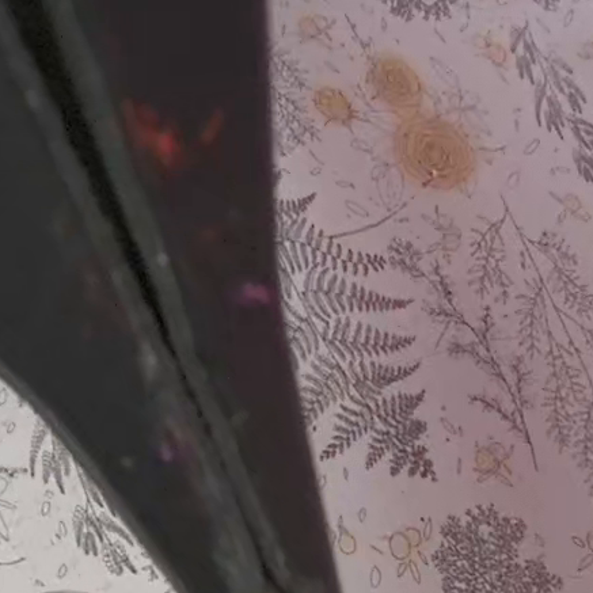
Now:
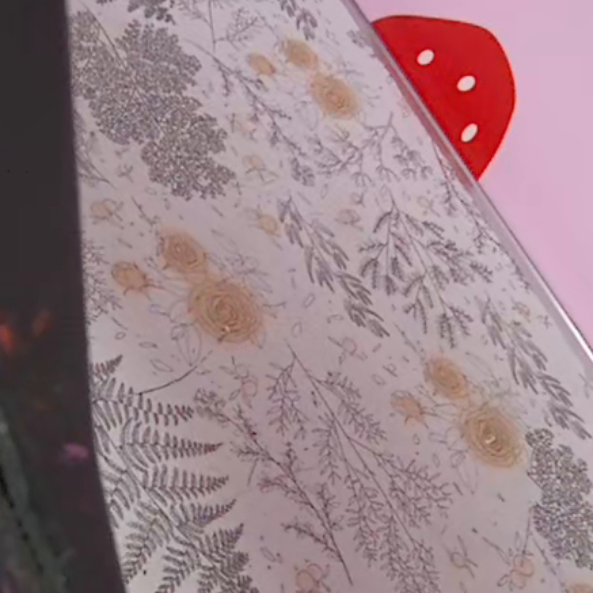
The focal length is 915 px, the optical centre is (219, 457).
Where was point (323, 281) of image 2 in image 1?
[552, 126]
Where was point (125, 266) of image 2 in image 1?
[329, 93]
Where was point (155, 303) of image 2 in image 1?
[357, 137]
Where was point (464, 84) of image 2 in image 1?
out of view
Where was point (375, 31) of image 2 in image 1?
out of view
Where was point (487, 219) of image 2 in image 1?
out of view
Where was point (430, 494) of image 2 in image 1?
out of view
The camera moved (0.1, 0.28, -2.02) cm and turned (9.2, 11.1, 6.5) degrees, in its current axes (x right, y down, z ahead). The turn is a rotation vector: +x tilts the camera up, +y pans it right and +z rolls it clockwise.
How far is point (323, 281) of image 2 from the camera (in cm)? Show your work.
Same point in image 1: (552, 126)
Lens distortion: small, but non-square pixels can throw off triangulation
Depth by eye ≈ 55.4 cm
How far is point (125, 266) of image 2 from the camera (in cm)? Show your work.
Same point in image 1: (329, 93)
Lens distortion: small, but non-square pixels can throw off triangulation
Depth by eye ≈ 50.4 cm
